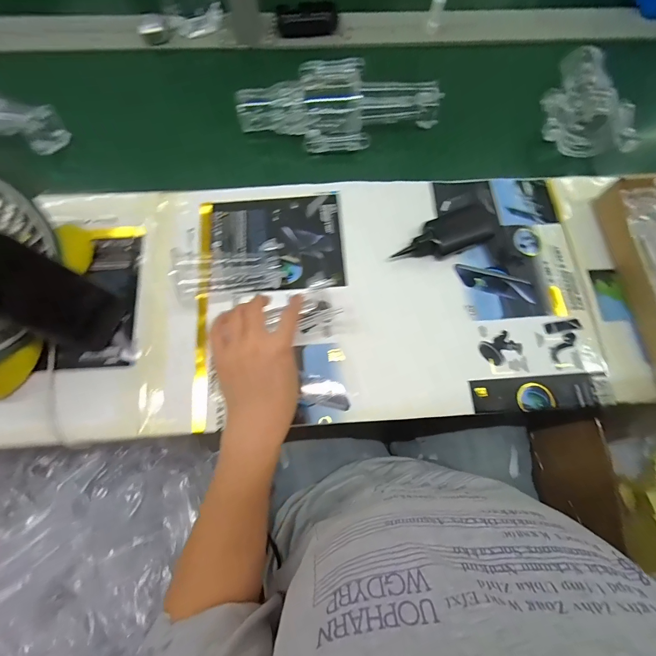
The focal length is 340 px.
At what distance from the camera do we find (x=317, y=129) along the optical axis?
0.512m

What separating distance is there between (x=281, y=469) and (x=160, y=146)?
58.1cm

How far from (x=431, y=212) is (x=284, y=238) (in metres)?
0.214

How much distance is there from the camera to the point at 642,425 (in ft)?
1.860

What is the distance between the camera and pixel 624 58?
0.817 meters

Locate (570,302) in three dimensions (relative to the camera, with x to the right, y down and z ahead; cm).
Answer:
(33.1, -3.5, 45.7)

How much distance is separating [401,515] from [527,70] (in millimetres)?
732

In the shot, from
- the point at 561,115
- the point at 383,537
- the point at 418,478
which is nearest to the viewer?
the point at 383,537

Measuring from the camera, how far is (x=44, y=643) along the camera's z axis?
0.389 metres

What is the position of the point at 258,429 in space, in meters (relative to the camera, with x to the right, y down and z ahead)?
(-0.064, 0.094, 0.311)

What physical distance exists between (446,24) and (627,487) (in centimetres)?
88.0

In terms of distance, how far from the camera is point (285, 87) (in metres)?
0.492

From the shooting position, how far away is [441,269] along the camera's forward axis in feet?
1.522

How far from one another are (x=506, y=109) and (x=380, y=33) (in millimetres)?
273

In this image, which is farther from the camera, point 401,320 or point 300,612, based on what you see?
point 401,320

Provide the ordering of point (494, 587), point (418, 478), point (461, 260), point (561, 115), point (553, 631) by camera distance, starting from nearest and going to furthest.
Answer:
point (553, 631) < point (494, 587) < point (418, 478) < point (461, 260) < point (561, 115)

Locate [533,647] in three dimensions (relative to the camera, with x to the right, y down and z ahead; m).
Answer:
(0.116, 0.181, 0.190)

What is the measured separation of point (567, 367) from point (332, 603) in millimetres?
381

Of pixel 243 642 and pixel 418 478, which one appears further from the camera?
pixel 418 478

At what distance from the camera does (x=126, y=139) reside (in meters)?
0.556

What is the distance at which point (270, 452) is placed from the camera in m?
0.314

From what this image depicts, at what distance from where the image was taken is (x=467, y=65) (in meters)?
0.644

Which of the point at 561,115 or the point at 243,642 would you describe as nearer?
the point at 243,642
